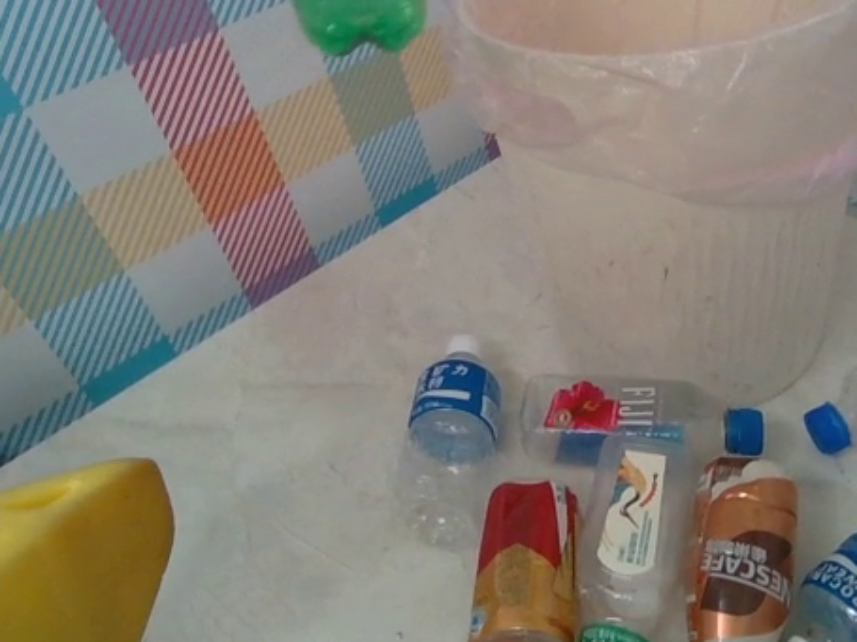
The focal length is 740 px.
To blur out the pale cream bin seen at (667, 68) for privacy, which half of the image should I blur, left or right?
right
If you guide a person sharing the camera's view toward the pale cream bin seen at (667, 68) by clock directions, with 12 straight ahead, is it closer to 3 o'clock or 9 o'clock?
3 o'clock
